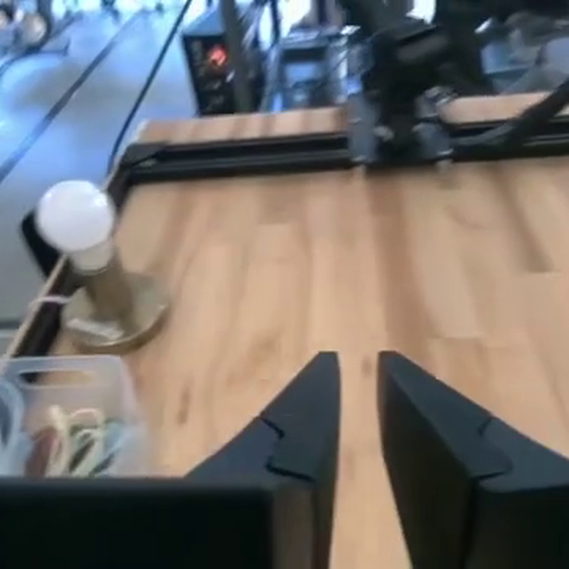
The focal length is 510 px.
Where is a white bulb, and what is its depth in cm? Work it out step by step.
Pixel: (76, 214)
Edge pixels: (60, 248), (104, 192)
Size in pixels = √((104 − 60)² + (248 − 192)²) = 71 px
Actual size ≈ 5.7 cm
Depth = focal length × actual size / size in pixels = 510 × 5.7 / 71 = 40.9 cm
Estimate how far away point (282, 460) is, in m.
0.062
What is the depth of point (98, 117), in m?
2.981
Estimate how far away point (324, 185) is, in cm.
65.2
